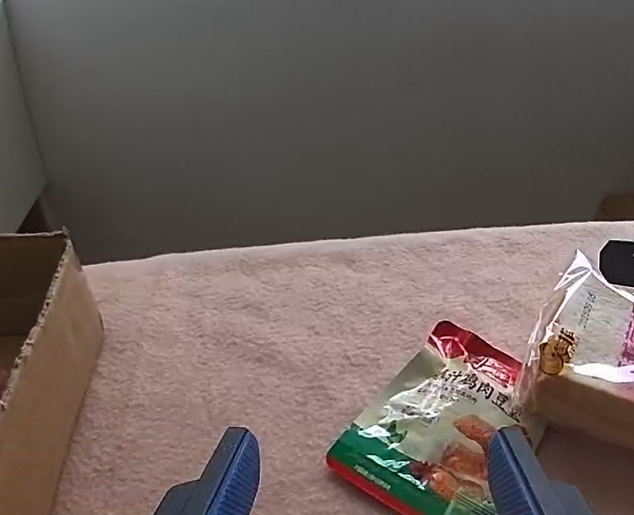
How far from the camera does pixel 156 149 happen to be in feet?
2.31

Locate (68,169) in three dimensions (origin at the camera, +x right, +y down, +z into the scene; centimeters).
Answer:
(-37.9, -14.0, 69.9)

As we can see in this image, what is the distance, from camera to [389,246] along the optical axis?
1.024 feet

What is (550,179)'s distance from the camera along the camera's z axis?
31.74 inches

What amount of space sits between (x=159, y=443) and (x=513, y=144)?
0.72 m

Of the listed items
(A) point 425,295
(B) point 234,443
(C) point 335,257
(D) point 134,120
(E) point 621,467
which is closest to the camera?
(B) point 234,443

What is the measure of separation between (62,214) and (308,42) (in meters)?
0.46

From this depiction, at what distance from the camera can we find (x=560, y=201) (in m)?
0.83

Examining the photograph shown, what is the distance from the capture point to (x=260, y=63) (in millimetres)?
651

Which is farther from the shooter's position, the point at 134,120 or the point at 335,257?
the point at 134,120

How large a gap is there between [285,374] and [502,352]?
10.5 centimetres

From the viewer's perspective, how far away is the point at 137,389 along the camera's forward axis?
230mm

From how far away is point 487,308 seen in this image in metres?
0.27

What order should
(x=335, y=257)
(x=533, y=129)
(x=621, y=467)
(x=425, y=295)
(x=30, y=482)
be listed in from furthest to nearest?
(x=533, y=129) → (x=335, y=257) → (x=425, y=295) → (x=621, y=467) → (x=30, y=482)

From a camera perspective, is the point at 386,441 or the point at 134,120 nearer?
the point at 386,441

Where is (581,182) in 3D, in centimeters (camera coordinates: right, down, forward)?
(46.9, -14.5, 81.4)

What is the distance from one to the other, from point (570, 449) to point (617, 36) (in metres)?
0.73

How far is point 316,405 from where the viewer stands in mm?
222

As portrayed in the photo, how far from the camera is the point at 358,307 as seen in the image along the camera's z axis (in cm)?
27.1

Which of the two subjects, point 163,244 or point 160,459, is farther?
point 163,244

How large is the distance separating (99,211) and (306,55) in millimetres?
393

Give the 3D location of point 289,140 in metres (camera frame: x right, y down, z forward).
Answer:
(-0.042, -0.170, 0.722)

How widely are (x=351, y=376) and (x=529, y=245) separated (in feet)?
0.52
